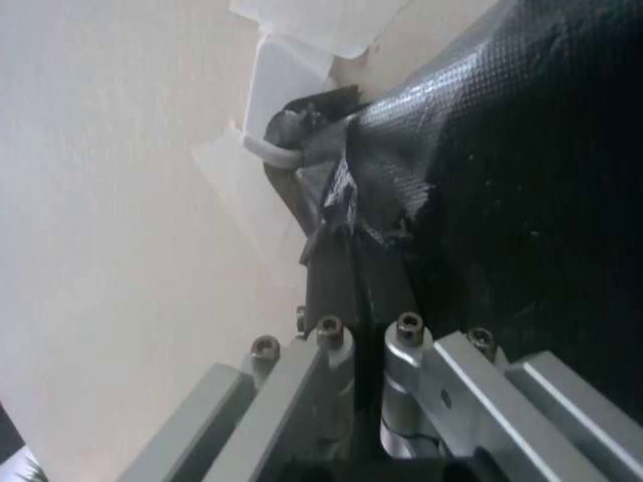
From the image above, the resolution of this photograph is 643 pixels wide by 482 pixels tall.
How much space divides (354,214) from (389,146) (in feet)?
0.080

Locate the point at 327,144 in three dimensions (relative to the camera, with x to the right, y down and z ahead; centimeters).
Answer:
(0.2, -2.9, 13.2)

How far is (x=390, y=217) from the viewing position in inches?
5.00

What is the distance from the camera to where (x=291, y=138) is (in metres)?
0.132

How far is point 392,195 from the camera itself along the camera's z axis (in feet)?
0.409

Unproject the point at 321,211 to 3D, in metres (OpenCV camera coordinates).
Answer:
(0.000, -0.009, 0.136)

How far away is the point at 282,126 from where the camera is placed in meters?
0.132

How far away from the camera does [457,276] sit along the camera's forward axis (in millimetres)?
121

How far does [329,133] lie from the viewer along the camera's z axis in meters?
0.132

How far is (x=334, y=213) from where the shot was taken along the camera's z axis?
0.134 metres

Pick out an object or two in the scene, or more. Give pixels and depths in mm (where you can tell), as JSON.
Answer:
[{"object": "small white hook", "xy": [270, 150], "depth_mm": 131}, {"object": "trash bag", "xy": [495, 181]}]

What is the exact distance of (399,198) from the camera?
124mm

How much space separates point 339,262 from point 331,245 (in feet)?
0.033

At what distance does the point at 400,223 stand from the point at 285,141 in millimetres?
52
